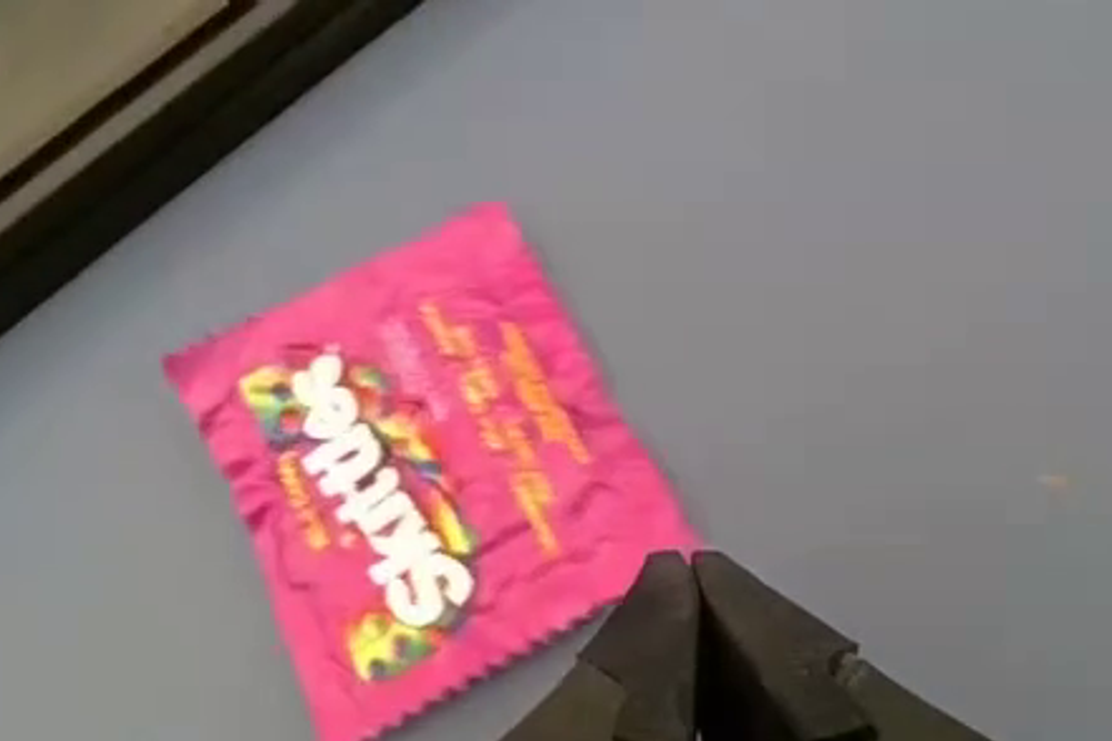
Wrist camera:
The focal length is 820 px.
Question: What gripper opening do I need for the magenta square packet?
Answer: 7.1 centimeters.

